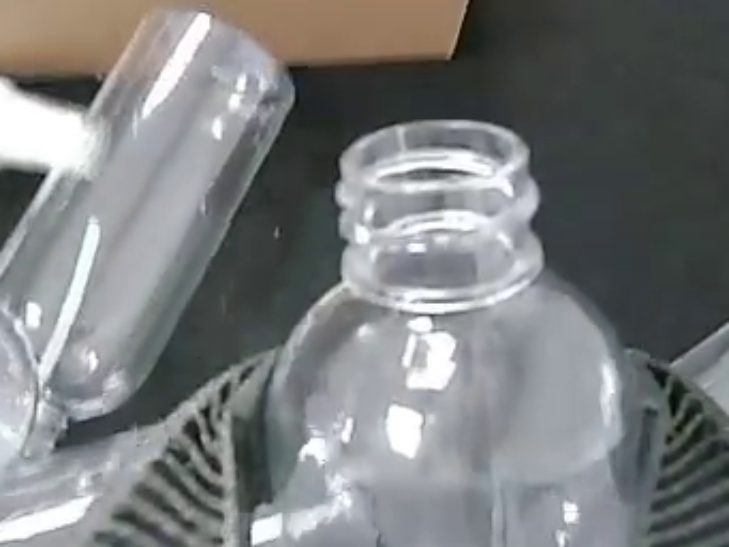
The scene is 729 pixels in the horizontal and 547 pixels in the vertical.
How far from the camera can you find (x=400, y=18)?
10.71 inches

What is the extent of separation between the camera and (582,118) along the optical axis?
0.280m

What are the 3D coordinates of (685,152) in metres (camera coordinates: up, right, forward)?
(0.035, 0.093, 0.273)

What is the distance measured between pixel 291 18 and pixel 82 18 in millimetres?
54

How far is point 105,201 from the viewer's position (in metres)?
0.239

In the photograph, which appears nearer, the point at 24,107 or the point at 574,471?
the point at 574,471

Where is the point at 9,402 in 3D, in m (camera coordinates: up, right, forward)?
(-0.027, -0.074, 0.214)

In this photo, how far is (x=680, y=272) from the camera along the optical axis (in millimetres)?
258

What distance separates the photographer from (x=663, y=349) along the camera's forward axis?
25.1 cm

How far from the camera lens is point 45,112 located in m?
0.262

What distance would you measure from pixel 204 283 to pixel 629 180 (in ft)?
0.399

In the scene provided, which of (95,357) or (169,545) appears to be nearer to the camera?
(169,545)

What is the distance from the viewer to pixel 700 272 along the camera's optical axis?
0.258 m

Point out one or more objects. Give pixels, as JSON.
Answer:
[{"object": "bottle", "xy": [437, 214]}]

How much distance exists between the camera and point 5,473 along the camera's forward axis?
21.4 cm

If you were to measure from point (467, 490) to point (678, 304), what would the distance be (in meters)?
0.168

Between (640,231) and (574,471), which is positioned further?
(640,231)

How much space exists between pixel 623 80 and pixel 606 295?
0.072 meters
